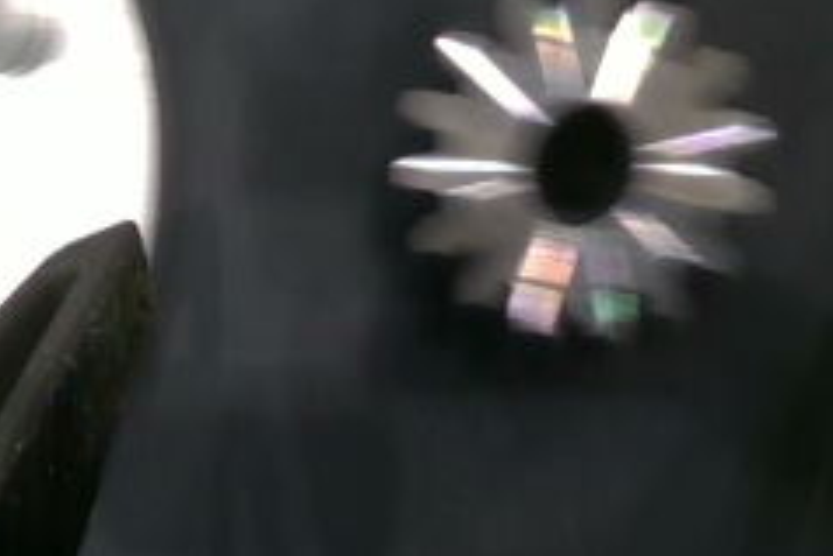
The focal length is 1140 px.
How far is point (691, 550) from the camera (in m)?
0.170
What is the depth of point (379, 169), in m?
0.158
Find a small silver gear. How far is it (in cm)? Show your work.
Pixel: (551, 243)
Edge pixels: (440, 147), (744, 176)
Span in pixels = √((744 − 440)² + (176 − 147)²) = 305 px
True span ≈ 3.7 cm
Distance from the camera = focal length × true span ÷ span in pixels = 1140 × 3.7 ÷ 305 = 13.8 cm
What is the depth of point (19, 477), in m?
0.089
